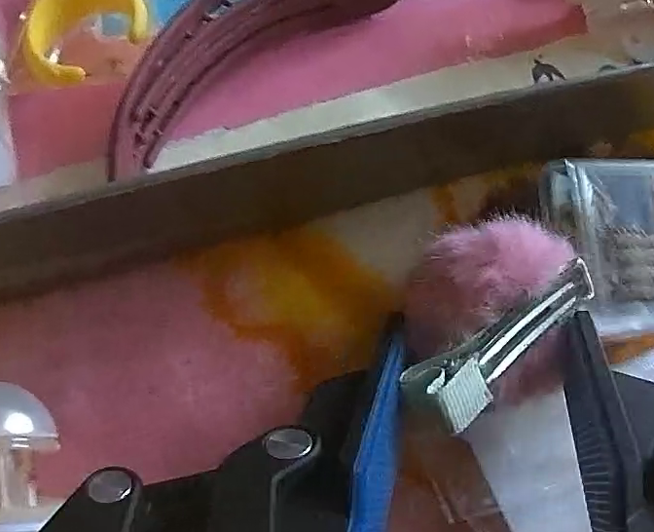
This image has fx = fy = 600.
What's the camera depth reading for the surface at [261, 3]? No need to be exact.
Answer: I'd say 14 centimeters.
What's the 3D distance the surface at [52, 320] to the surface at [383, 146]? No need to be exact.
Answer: About 9 centimeters, straight-line.
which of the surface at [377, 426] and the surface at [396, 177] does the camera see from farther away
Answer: That would be the surface at [396, 177].
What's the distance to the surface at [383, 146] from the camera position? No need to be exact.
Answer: The depth is 12 centimeters.
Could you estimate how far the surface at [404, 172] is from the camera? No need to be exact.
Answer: 14 centimeters or so.
